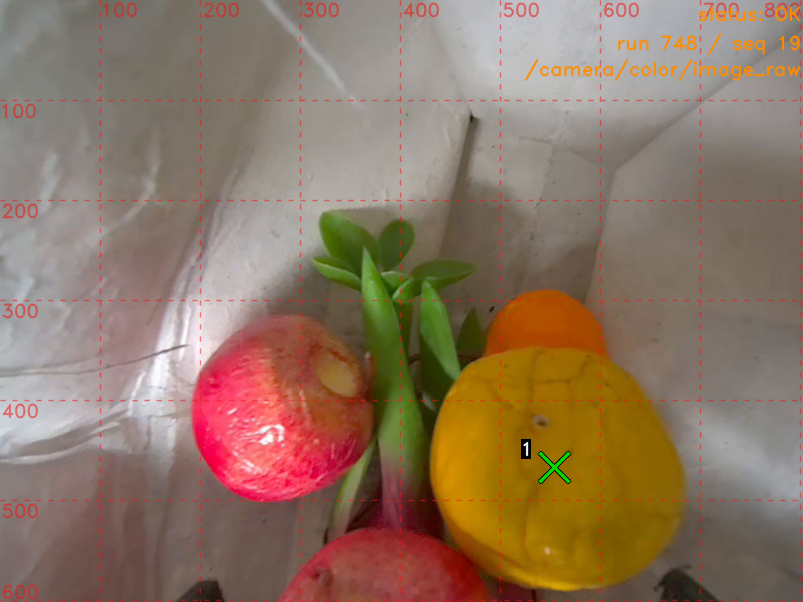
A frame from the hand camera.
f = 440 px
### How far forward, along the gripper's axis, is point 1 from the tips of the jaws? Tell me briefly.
That'd be 11 mm.

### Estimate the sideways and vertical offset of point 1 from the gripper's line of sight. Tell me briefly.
That's 26 mm to the right and 24 mm up.

